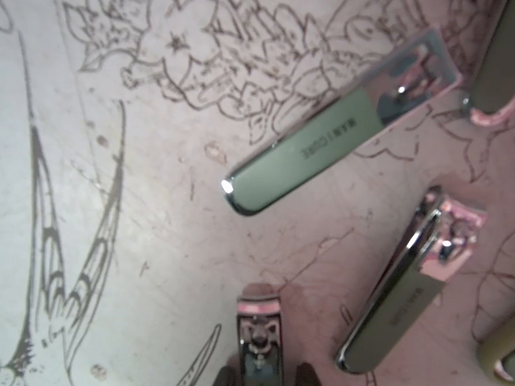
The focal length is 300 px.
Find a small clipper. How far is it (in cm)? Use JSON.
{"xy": [435, 247], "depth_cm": 7.1}
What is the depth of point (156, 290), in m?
0.088
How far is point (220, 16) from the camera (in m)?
0.069
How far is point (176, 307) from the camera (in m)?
0.090
